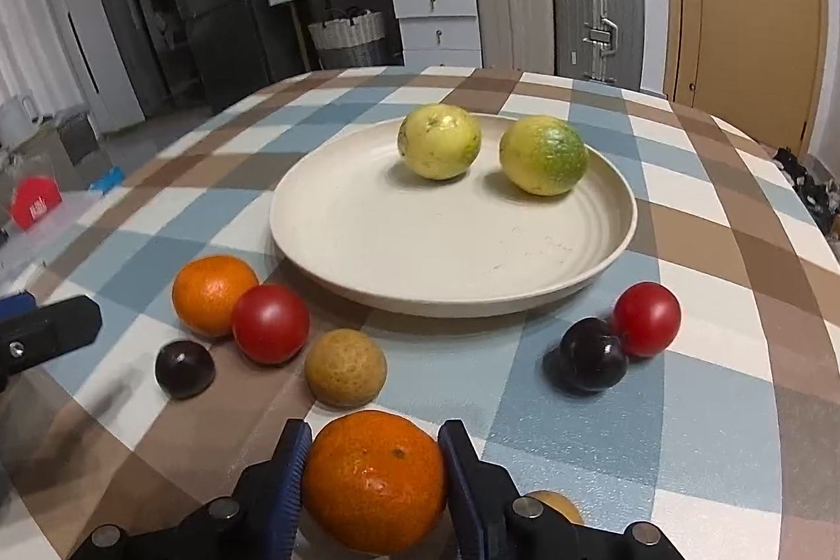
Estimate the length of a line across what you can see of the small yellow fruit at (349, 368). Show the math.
Real size ≈ 2.9 cm
Edges: (304, 368), (386, 368)
Size in pixels = 386 - 304 = 82 px
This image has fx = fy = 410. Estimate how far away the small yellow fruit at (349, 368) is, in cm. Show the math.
Depth = focal length · real size / size in pixels = 410 · 2.9 / 82 = 14.5 cm
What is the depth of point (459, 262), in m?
0.192
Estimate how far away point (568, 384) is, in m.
0.143
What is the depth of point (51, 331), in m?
0.105
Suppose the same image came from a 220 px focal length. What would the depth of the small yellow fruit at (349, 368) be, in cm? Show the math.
Depth = focal length · real size / size in pixels = 220 · 2.9 / 82 = 7.8 cm
